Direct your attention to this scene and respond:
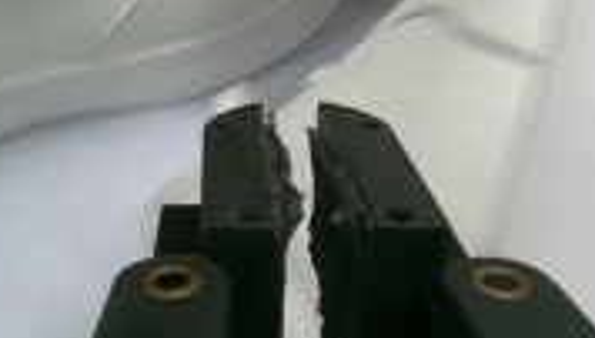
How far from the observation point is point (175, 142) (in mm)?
275

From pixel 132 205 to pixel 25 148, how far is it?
0.170ft

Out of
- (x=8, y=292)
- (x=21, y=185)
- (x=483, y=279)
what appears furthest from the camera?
(x=21, y=185)

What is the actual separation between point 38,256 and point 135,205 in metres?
0.037

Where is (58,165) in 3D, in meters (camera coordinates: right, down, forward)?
(-0.090, -0.001, 0.265)

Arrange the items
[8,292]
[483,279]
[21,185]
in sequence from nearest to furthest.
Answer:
[483,279] < [8,292] < [21,185]

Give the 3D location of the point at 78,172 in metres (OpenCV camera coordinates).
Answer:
(-0.081, 0.001, 0.263)

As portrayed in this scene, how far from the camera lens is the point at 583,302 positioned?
5.20 inches

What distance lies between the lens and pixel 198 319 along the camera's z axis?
0.066 m

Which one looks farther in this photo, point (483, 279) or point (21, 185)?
point (21, 185)

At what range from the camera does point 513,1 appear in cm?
17.5

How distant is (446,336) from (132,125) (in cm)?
22.4

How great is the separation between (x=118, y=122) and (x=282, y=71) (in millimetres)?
71

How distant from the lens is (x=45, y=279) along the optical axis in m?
0.234

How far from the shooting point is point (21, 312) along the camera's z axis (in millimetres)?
226

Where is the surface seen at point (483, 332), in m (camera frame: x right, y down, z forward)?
(0.016, 0.014, 0.066)

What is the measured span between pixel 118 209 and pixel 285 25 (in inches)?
3.98

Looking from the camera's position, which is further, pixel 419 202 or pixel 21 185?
pixel 21 185

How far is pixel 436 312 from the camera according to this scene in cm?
7.4

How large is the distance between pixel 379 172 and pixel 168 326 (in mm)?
34

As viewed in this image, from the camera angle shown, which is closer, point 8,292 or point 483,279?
point 483,279

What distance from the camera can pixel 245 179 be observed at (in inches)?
3.44

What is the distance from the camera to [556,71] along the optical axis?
158 millimetres
